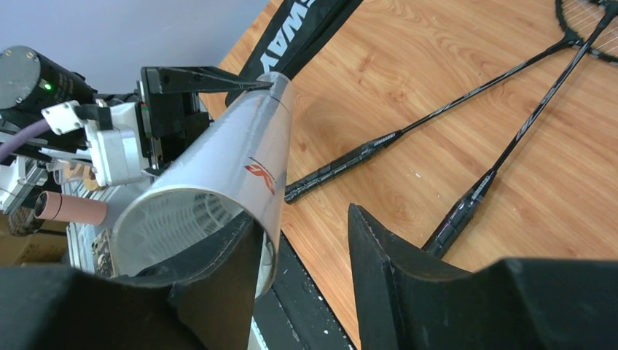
The point at x=259, y=165 lies at roughly 16.1 cm from the camera.
Taking the point at x=72, y=74 as the reference, the point at x=73, y=192 is farther away by 68.3 cm.
Measured from the camera, the point at x=338, y=259 is 44.6 cm away.
